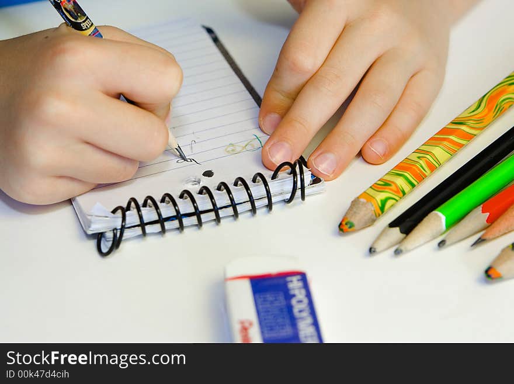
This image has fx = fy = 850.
How much length does the black spiral wire binding have?
1. 0.150 m 2. 0.072 m
2. 0.072 m
the spiral bound notebook, width
1. 0.080 m 2. 0.037 m 3. 0.055 m
1. 0.080 m
How wide is the eraser from the gripper's point of view?
1. 0.028 m 2. 0.014 m
1. 0.028 m
Would the black spiral wire binding make it through a 0.027 m-wide passage?
1. No 2. Yes
2. Yes
